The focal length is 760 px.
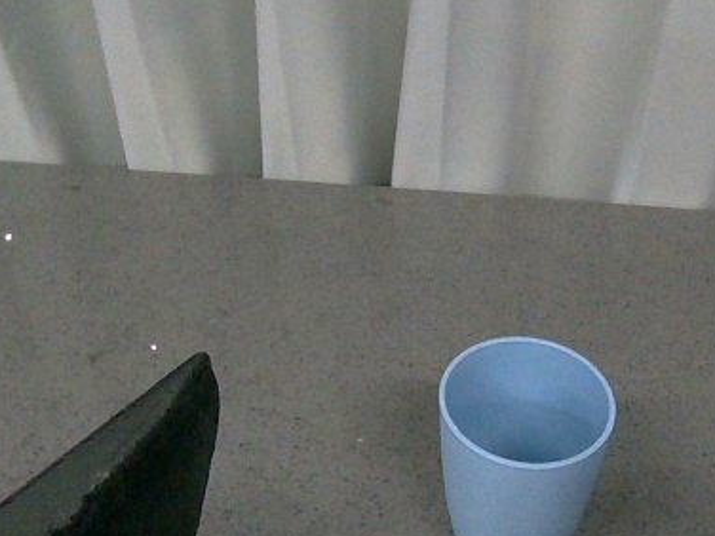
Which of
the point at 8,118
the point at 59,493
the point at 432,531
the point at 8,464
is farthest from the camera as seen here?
the point at 8,118

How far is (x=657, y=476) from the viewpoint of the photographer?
410mm

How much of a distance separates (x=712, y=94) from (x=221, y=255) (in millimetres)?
411

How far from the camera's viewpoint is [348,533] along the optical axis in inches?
15.62

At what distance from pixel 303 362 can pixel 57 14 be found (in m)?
0.401

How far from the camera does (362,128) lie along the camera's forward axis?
67.5 centimetres

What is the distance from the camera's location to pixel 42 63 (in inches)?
27.78

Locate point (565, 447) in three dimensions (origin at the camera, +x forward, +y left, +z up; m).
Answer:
(0.376, -0.104, -0.090)

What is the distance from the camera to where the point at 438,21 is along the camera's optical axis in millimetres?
573

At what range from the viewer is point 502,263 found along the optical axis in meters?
0.588

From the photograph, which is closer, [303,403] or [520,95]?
[303,403]

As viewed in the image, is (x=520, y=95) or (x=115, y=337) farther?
(x=520, y=95)

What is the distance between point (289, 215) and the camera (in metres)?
0.664

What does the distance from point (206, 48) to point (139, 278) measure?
21.3 cm

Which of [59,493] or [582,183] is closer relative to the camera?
[59,493]

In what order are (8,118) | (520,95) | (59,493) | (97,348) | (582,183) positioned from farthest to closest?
(8,118) → (582,183) → (520,95) → (97,348) → (59,493)

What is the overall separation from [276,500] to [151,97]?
393 mm

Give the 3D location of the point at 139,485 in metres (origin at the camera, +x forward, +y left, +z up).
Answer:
(0.083, 0.022, -0.022)

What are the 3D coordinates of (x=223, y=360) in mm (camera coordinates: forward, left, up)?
(512, 86, -59)

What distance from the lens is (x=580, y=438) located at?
361 mm

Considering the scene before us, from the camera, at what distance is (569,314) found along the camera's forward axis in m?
0.532

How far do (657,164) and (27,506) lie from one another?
62.6 cm

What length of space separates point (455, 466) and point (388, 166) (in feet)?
1.397
